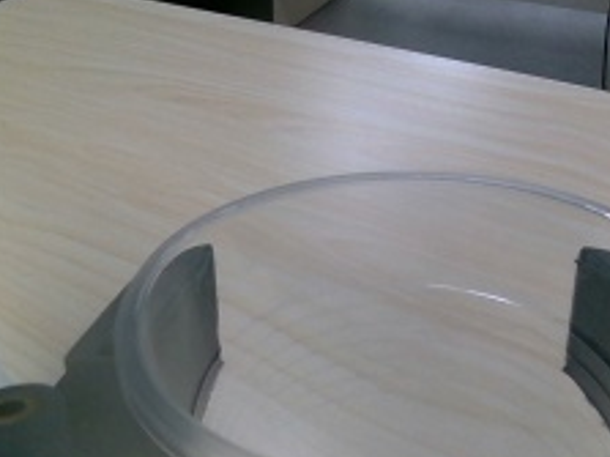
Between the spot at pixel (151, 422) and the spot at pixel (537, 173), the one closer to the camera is the spot at pixel (151, 422).
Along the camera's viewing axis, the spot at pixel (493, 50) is 68 in out.
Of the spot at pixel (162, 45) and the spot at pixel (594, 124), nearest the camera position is the spot at pixel (594, 124).
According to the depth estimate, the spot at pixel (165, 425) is 3 in from the camera.
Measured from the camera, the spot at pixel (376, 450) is 7 in away.
